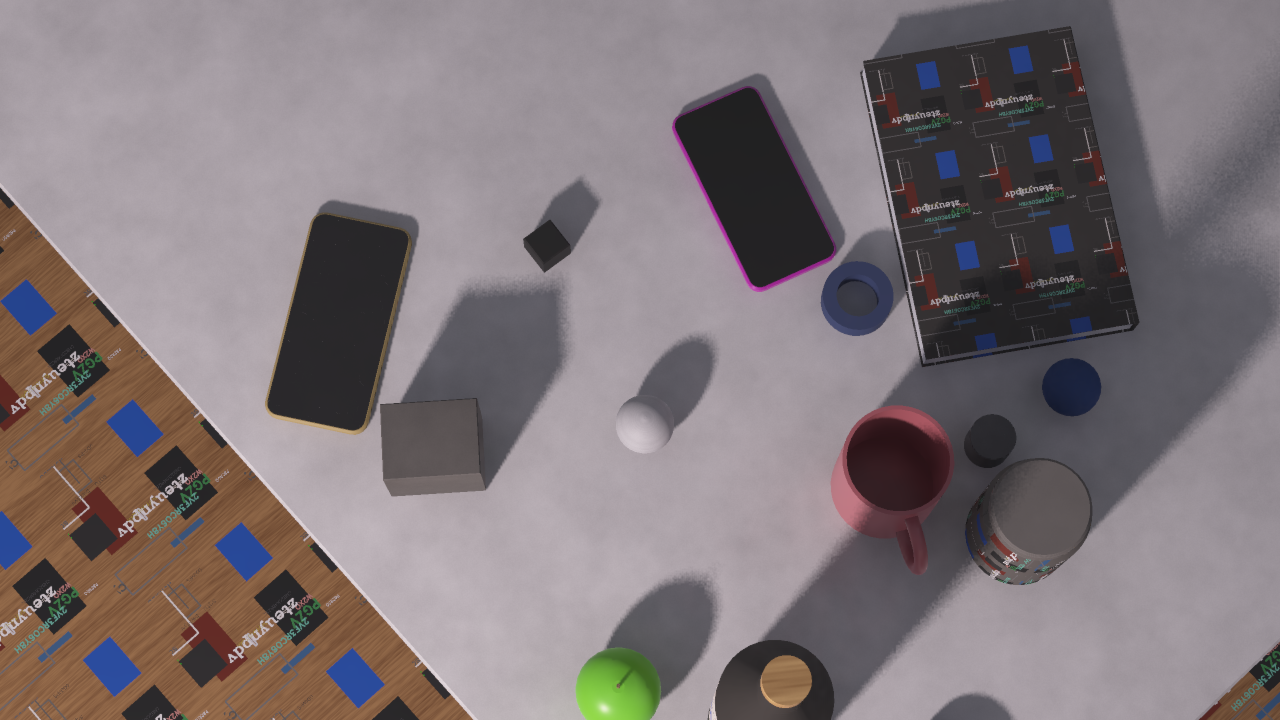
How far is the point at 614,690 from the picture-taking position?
1719 millimetres

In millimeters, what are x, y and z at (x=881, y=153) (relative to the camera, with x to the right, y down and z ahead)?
(182, -156, 1856)

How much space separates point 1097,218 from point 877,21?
22.9 cm

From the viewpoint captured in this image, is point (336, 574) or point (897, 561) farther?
point (336, 574)

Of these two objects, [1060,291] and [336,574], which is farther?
[336,574]

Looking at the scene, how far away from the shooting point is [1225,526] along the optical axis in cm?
180.5

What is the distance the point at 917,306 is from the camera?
1815mm

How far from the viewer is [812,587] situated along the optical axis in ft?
5.88

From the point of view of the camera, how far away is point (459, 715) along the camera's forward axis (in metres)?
2.45

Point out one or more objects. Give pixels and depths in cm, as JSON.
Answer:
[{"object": "cube", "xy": [547, 246], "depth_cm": 182.5}]

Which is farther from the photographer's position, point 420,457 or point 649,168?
point 649,168

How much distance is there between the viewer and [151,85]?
1878mm

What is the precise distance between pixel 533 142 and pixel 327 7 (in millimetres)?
193

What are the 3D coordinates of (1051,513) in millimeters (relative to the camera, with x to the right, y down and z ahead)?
(282, 105, 1687)

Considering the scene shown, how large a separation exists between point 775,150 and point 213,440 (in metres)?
0.87

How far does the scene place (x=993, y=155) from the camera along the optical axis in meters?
1.84

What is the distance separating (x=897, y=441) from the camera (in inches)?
71.41

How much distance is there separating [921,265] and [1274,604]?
0.35 metres
